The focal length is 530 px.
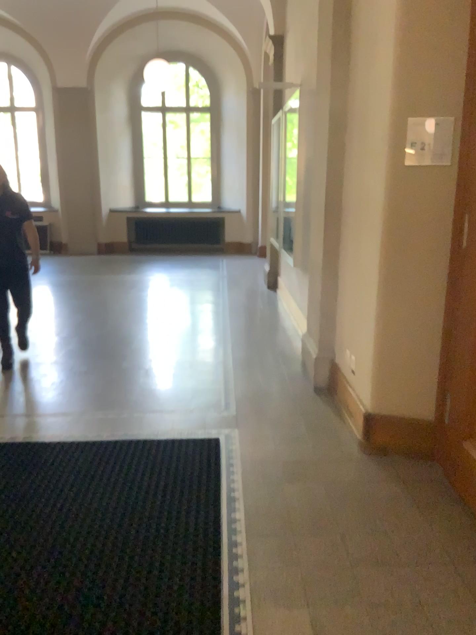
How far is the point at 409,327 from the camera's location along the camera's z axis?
277 cm

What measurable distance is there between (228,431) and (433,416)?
1.17 m

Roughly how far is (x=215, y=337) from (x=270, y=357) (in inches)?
27.5

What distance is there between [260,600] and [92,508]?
3.05ft

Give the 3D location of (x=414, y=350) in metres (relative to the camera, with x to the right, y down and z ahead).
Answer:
(0.92, 0.20, 2.78)

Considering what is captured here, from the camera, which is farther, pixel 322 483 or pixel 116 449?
pixel 116 449

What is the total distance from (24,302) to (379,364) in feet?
9.87

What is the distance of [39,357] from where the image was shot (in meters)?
4.47

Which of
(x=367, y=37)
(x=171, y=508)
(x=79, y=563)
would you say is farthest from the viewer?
(x=367, y=37)

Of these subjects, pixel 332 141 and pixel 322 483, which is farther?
pixel 332 141

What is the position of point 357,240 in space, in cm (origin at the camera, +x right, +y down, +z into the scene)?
(70, -41, 311)

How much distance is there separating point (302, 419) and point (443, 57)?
213 centimetres

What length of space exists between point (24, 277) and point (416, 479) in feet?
11.1

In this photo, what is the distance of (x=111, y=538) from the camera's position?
87.8 inches

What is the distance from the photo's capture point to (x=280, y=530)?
2.28m

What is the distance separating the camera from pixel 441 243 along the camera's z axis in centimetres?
265

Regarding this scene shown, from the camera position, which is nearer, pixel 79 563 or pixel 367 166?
pixel 79 563

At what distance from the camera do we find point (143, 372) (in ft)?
13.6

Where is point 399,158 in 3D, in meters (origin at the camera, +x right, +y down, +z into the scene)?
(0.79, -0.74, 2.61)

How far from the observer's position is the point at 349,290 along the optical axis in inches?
127

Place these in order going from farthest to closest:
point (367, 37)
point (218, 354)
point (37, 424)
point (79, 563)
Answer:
1. point (218, 354)
2. point (37, 424)
3. point (367, 37)
4. point (79, 563)

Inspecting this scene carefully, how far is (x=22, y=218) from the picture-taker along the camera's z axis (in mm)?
4285

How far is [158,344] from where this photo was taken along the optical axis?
15.7 ft
